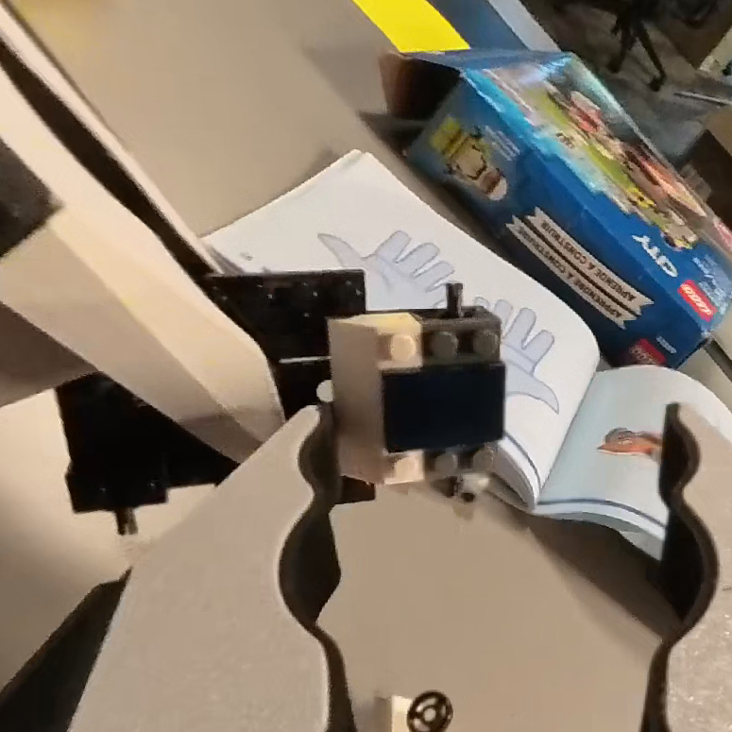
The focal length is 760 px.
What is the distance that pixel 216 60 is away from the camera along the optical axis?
0.334 meters

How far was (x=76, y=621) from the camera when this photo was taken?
0.297 ft

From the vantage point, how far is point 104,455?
0.148m

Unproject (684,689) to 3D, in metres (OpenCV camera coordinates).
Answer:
(0.033, 0.033, 0.068)

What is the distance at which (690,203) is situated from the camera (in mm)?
406

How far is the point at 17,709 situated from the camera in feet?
0.259

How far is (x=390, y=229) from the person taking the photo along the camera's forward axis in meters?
0.304

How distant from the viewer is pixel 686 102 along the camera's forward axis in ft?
13.690

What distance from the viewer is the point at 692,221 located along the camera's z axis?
1.273ft

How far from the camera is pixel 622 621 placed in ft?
0.771
